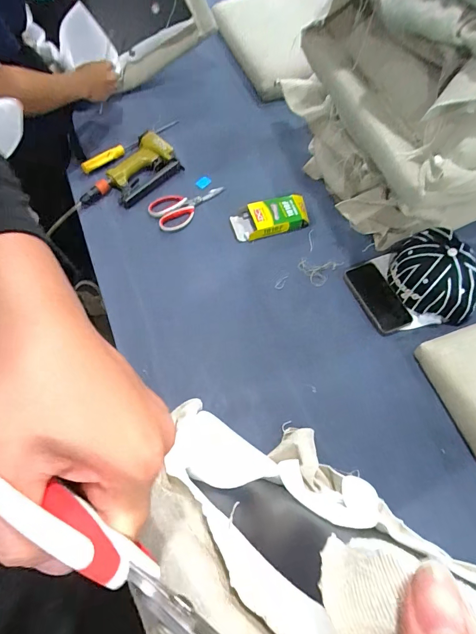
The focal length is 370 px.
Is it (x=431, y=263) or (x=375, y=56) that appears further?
(x=431, y=263)

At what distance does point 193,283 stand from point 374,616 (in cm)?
70.9

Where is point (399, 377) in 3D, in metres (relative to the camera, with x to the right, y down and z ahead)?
(0.304, 0.115, 0.694)

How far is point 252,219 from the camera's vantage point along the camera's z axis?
0.849 m

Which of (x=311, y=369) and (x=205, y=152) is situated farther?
(x=205, y=152)

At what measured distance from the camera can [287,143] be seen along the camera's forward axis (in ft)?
3.340

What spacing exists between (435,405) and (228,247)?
52.6cm

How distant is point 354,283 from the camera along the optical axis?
80.0cm

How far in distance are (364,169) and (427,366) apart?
41.0 cm

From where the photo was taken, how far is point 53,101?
709 millimetres

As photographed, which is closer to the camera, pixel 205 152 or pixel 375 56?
pixel 375 56

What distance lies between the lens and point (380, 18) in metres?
0.537

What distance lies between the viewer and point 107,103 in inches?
36.31

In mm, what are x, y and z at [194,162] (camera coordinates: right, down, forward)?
(-129, -457, 1089)

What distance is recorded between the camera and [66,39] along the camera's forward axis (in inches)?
38.70

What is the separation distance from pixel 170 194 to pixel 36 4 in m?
0.588

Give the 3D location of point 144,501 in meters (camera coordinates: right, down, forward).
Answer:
(-0.043, 0.086, 0.172)

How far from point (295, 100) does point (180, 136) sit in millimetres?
332

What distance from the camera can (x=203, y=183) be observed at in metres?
0.912

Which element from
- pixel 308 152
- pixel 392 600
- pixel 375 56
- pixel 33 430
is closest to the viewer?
pixel 392 600

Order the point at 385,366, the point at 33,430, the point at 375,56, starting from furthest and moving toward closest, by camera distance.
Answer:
the point at 385,366, the point at 375,56, the point at 33,430

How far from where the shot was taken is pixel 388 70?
60.9 centimetres

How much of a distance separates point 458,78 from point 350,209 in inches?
11.56
